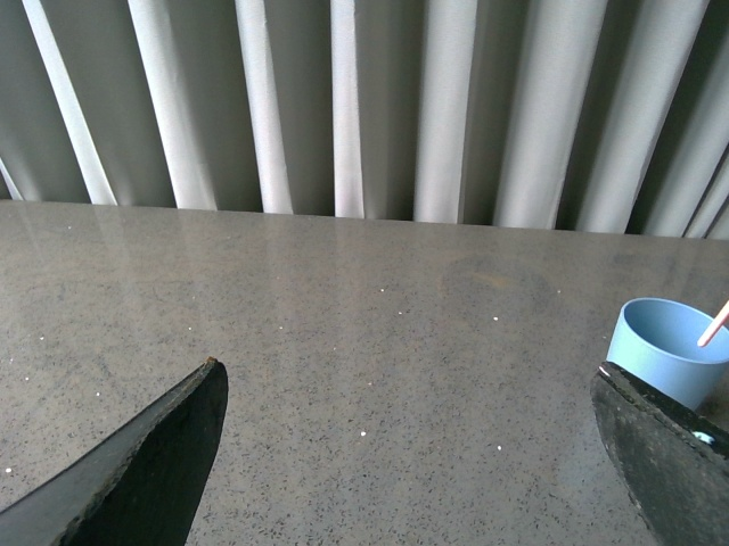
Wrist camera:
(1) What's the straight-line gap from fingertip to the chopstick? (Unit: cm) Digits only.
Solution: 31.9
